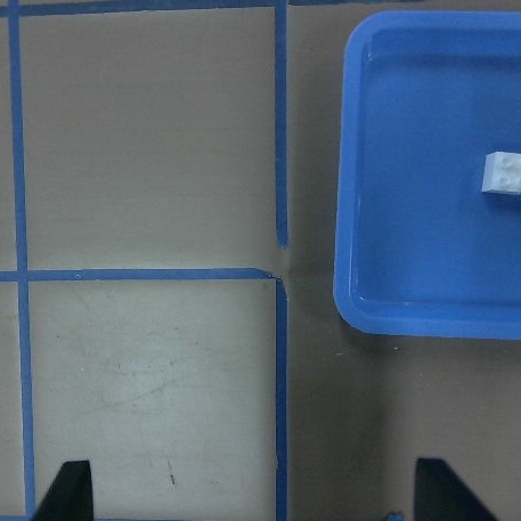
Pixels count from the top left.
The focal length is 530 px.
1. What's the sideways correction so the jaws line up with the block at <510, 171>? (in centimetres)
right by 23.2
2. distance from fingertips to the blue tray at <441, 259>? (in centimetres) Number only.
37.0
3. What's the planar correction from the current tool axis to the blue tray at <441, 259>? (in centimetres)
right by 18.7, up by 3.7
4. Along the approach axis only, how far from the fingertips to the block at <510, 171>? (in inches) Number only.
11.7
